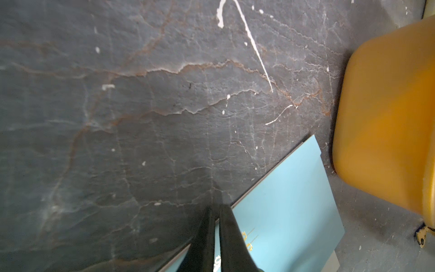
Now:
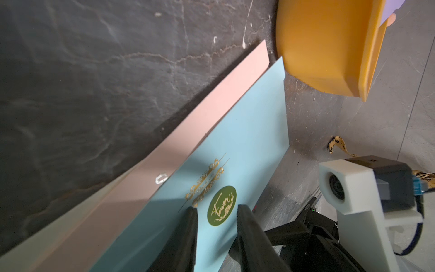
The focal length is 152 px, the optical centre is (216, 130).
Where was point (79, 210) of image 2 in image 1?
out of view
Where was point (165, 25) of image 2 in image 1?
[255, 184]
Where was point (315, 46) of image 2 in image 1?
[372, 181]
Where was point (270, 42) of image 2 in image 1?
[327, 160]
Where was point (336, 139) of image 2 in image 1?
[428, 226]
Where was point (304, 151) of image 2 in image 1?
[375, 246]
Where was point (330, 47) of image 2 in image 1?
[387, 188]
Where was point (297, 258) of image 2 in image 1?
out of view
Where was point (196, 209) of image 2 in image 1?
out of view
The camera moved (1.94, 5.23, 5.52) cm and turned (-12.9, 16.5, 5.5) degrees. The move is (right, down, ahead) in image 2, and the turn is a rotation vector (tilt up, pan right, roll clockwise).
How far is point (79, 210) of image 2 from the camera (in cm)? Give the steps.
Match in image 1: out of view, so can't triangulate
Estimated depth ≈ 5.8 cm
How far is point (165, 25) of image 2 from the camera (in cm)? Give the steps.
Match in image 1: (255, 184)
Lens distortion: small, but non-square pixels can throw off triangulation
Estimated depth ≈ 6.7 cm
